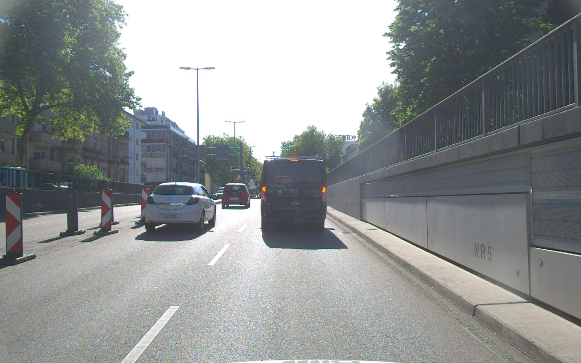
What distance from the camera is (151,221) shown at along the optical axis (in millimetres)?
13513

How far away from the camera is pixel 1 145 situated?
43552mm

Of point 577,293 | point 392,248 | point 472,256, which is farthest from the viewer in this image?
point 392,248

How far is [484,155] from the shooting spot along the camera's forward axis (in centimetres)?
683

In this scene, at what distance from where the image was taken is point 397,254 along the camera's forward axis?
974cm

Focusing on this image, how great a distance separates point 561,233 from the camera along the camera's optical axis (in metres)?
5.19

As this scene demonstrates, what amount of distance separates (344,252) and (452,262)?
294 centimetres

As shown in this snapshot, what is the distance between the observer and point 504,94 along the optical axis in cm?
701

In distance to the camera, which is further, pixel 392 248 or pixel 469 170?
pixel 392 248

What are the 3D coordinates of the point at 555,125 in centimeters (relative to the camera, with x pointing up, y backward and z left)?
(52, -507, -270)

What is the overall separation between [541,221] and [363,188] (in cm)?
1211

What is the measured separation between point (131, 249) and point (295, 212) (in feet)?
16.8

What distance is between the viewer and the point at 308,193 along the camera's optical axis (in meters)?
14.5

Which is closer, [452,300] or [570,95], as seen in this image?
[570,95]

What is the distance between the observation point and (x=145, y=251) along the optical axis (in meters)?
10.6

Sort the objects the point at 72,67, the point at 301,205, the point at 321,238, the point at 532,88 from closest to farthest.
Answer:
1. the point at 532,88
2. the point at 321,238
3. the point at 301,205
4. the point at 72,67

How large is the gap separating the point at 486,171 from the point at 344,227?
10076 millimetres

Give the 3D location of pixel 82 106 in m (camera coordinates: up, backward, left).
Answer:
(5.55, -39.24, 17.06)

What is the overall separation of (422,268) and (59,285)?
5603 millimetres

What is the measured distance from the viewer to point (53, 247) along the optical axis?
10.9m

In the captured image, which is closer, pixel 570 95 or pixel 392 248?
pixel 570 95

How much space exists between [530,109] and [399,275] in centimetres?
332

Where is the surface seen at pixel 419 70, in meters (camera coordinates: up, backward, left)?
(6.17, -29.20, -7.45)
